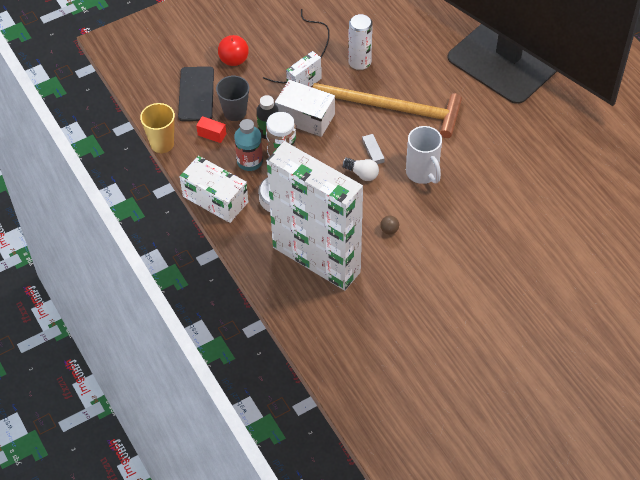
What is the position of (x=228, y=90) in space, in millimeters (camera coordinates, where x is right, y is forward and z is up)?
(-204, 2879, 334)

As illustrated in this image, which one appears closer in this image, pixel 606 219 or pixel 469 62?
pixel 606 219

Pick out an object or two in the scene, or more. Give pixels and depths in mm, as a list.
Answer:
- bottle (248,146): 2737 mm
- phone (196,93): 2924 mm

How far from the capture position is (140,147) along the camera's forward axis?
12.858 feet

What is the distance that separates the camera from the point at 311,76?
2917mm

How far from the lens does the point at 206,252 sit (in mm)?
3699

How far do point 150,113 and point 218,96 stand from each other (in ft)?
0.504

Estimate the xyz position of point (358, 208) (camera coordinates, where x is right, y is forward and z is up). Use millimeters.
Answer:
(73, 2451, 60)

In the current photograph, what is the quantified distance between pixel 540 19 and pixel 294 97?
1.836 feet

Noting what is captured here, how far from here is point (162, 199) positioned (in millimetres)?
3807

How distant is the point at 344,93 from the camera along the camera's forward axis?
289.9 centimetres

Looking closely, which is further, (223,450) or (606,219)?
(606,219)

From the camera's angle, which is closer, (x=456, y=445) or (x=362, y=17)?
(x=456, y=445)

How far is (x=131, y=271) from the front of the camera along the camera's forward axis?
2.042 metres

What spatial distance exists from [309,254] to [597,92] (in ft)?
2.431

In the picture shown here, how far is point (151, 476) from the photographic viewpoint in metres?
3.273

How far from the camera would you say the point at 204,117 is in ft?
9.348

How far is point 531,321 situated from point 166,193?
60.83 inches
